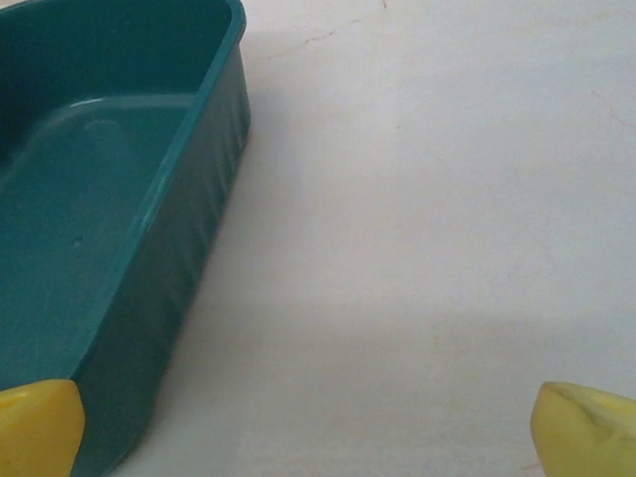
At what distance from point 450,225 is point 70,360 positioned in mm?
152

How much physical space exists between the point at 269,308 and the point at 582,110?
0.603 feet

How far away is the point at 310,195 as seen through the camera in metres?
0.219

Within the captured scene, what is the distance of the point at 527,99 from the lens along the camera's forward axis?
9.56 inches

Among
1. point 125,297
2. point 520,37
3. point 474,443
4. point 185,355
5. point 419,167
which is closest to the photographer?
point 125,297

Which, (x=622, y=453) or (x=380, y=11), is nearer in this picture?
(x=622, y=453)

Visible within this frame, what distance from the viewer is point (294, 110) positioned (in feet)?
0.854

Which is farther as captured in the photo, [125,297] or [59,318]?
[59,318]

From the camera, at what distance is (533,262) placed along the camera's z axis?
182 mm

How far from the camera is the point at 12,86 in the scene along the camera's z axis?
25.4 centimetres

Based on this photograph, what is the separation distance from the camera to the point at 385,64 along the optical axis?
0.910ft

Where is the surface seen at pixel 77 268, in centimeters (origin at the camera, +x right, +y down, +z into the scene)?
(-11.0, 1.4, 20.3)

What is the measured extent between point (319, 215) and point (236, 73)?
73 millimetres

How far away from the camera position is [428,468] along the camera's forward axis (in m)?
0.142

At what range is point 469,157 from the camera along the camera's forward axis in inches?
8.73

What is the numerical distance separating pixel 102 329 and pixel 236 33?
0.448 ft

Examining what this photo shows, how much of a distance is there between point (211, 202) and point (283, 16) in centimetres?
20.2

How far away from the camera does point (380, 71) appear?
10.78 inches

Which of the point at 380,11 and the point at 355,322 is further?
the point at 380,11

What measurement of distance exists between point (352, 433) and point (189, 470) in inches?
2.19

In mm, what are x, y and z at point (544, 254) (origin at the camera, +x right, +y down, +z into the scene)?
(90, 6, 184)

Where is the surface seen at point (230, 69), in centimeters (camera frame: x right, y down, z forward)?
(-3.6, -7.0, 18.7)

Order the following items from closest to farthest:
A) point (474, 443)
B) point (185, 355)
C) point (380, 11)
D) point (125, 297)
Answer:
point (125, 297), point (474, 443), point (185, 355), point (380, 11)
